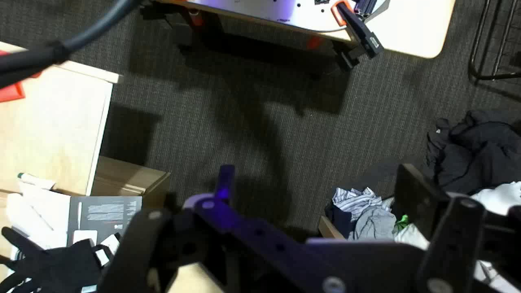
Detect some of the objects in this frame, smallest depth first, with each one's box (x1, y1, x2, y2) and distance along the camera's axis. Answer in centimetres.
- black glove: [0, 227, 101, 293]; 53.4 cm
- red plastic object: [0, 50, 41, 103]; 59.8 cm
- white marker: [18, 173, 55, 190]; 61.4 cm
- brown cardboard box: [91, 156, 171, 208]; 105.9 cm
- black jacket: [425, 110, 521, 195]; 120.1 cm
- gray cloth: [352, 206, 396, 240]; 125.3 cm
- striped cloth: [332, 188, 383, 221]; 133.4 cm
- brown cardboard box: [319, 216, 345, 239]; 134.9 cm
- black wire rack: [469, 0, 521, 85]; 135.2 cm

